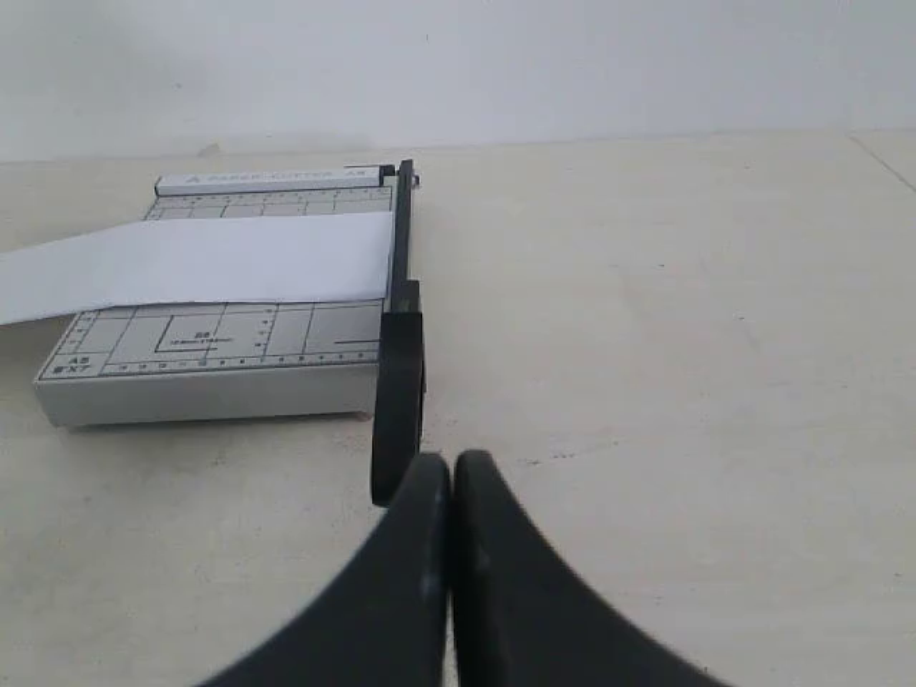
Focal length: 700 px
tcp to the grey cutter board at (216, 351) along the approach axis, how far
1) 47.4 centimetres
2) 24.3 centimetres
2)
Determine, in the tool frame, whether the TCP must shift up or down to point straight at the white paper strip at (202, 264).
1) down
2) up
1)
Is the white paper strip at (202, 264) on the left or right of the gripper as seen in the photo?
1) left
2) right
1)
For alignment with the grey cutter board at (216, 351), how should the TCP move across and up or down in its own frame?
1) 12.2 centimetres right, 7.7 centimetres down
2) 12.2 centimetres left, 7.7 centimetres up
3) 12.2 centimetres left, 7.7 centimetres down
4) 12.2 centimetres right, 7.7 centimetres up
3)
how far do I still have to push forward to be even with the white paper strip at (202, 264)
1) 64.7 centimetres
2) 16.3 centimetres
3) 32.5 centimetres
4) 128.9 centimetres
3)
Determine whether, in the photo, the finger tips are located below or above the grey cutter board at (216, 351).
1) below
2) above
1)
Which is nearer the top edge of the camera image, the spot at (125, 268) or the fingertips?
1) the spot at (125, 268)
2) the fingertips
1)
